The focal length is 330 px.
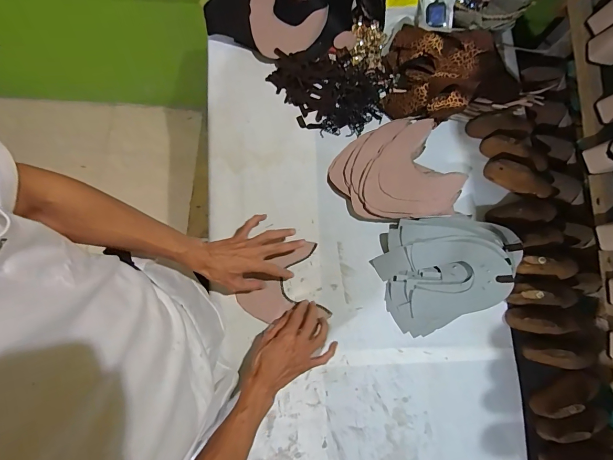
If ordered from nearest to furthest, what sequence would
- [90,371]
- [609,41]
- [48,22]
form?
[90,371]
[609,41]
[48,22]

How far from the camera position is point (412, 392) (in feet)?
2.024

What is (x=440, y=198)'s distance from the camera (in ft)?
2.135

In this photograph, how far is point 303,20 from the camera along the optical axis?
0.732 meters

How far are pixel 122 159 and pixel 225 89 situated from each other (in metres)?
1.072

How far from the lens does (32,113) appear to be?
4.730 ft

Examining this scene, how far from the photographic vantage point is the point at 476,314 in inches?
24.98

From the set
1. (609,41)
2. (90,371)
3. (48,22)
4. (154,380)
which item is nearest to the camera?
(90,371)

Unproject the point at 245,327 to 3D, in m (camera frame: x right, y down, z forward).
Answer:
(-0.115, 0.185, 0.624)

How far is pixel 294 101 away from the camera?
2.335 ft

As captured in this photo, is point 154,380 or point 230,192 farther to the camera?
point 230,192

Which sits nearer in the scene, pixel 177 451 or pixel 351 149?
pixel 177 451

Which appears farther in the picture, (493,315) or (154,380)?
(493,315)

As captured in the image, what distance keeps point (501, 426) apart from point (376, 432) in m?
0.229

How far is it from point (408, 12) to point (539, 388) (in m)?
0.793

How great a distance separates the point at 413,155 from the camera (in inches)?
26.92

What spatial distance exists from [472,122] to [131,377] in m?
0.739

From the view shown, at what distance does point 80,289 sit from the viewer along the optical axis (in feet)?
0.932

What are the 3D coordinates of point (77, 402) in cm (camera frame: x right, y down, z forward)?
(-15.2, 11.4, 21.9)

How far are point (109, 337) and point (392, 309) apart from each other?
0.483 meters

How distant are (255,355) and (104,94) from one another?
59.17 inches

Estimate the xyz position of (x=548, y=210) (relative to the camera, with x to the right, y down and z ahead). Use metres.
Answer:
(0.496, -0.040, 0.675)

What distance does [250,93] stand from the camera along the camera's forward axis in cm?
70.5
